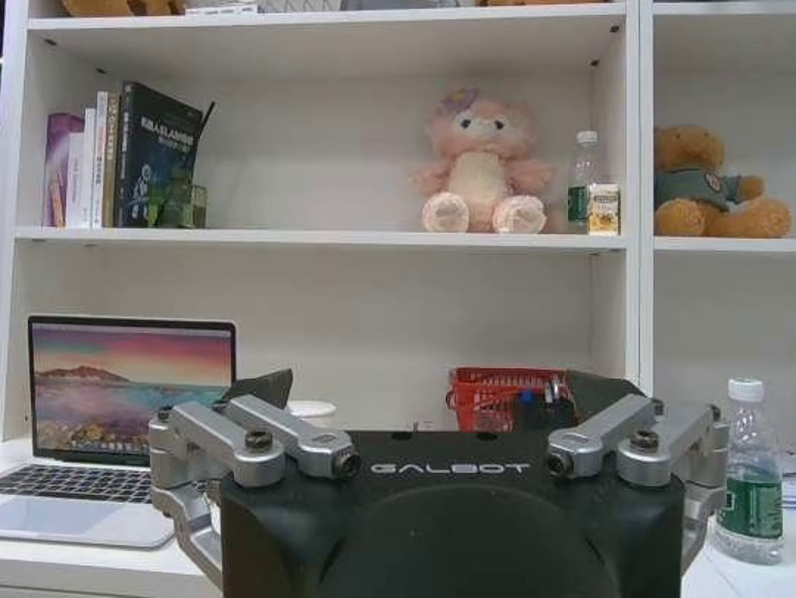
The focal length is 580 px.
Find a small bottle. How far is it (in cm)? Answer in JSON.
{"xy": [743, 482], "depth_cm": 58.1}
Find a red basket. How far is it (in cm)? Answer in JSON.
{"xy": [505, 396], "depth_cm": 88.2}
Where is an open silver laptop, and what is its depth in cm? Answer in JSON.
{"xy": [108, 438], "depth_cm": 78.4}
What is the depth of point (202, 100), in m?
1.157
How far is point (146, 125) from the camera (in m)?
1.008
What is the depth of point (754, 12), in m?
0.829
